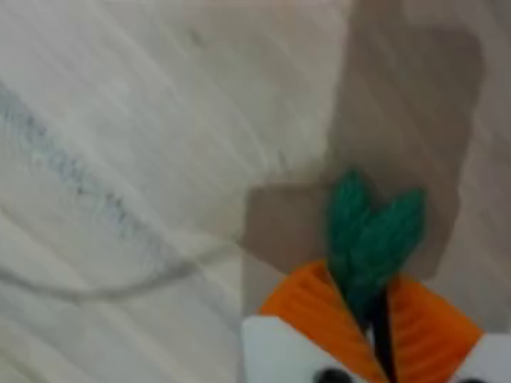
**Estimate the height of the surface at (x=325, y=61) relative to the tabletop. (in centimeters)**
0.0

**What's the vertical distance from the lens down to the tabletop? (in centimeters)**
17.1

